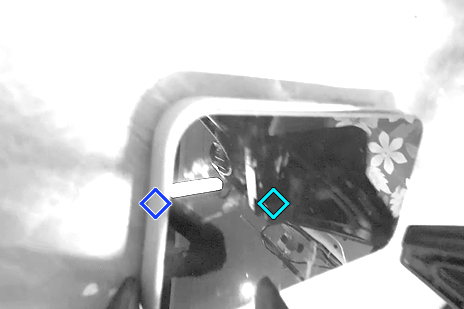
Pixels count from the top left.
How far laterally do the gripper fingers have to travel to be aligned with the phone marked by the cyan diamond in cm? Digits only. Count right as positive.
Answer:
2.9
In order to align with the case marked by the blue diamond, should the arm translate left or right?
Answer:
left
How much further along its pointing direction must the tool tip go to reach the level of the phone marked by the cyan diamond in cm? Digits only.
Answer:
2.4
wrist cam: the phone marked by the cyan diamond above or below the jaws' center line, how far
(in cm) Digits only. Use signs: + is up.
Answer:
1.6
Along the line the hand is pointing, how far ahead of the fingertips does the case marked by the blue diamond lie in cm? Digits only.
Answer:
0.8
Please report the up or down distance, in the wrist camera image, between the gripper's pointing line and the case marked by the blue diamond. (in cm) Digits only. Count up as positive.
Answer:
3.0
